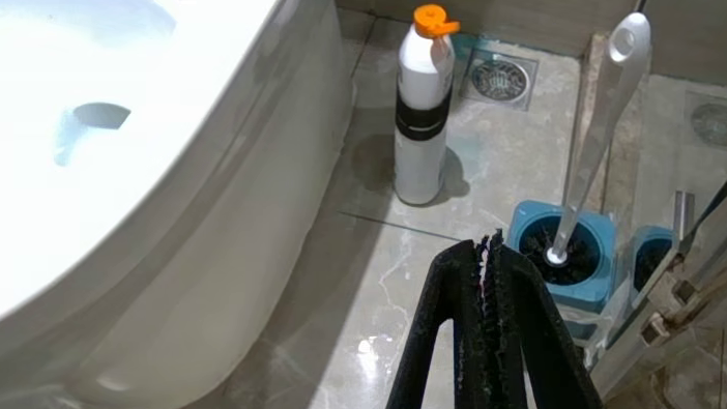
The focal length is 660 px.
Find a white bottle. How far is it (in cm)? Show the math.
Position in the image: (427, 56)
Edges: (396, 101), (449, 107)
Apparent size = √((449 - 396)² + (107 - 101)²) = 53 px
True size ≈ 5.7 cm
Distance from the camera = focal length × true size / apparent size = 660 × 5.7 / 53 = 71.0 cm
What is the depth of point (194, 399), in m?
0.725
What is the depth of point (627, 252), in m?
0.612
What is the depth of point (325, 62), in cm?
79.4
